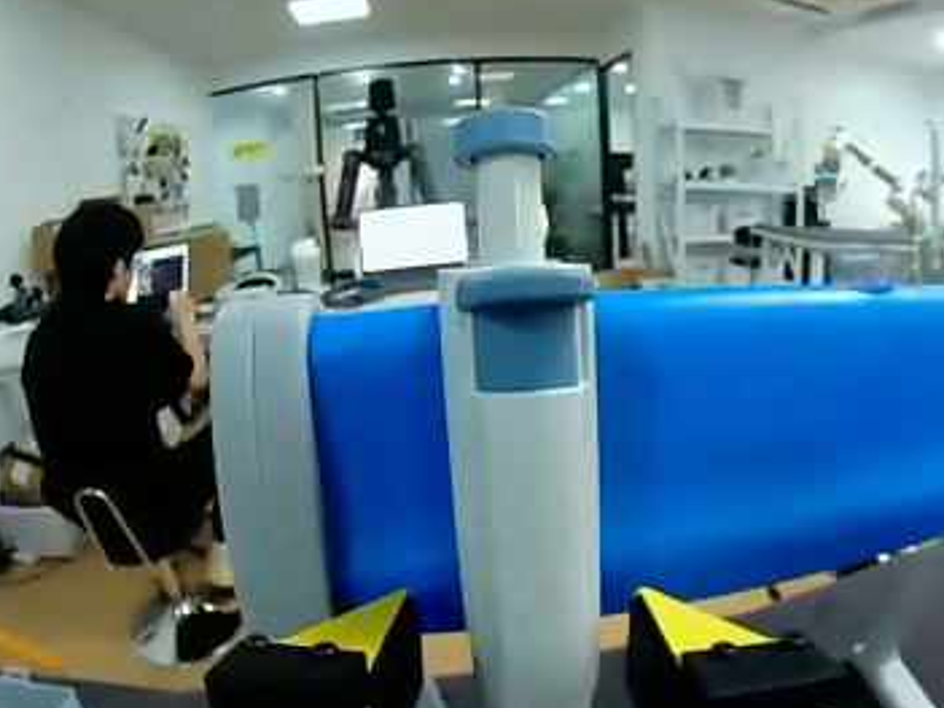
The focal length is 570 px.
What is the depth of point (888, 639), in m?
0.284
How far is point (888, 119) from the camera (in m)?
4.273
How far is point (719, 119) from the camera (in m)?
4.079
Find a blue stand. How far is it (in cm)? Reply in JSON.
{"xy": [816, 440], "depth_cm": 11.5}
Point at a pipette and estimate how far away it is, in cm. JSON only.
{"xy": [525, 491], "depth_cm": 8.0}
